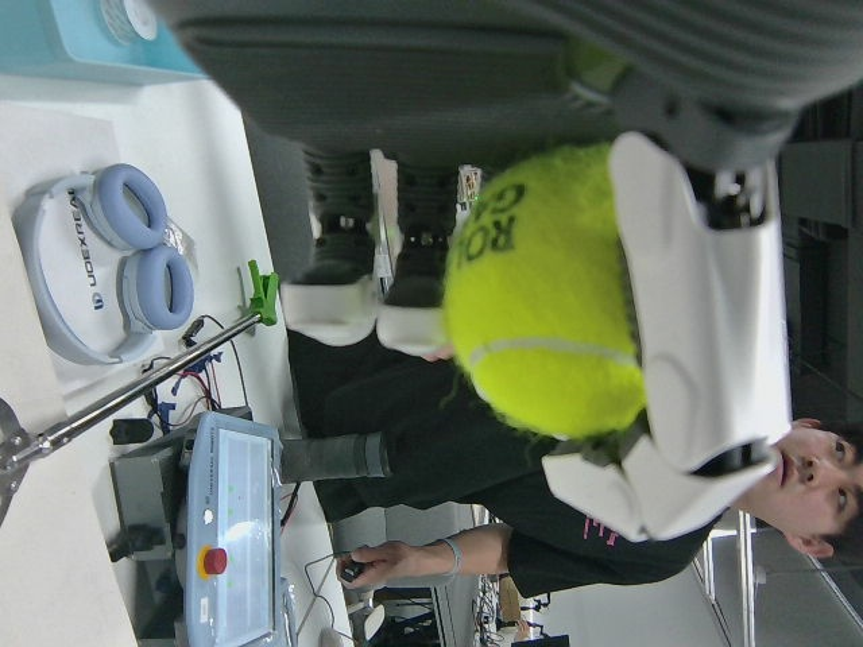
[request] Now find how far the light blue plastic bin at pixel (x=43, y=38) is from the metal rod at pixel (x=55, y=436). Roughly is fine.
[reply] 346 millimeters
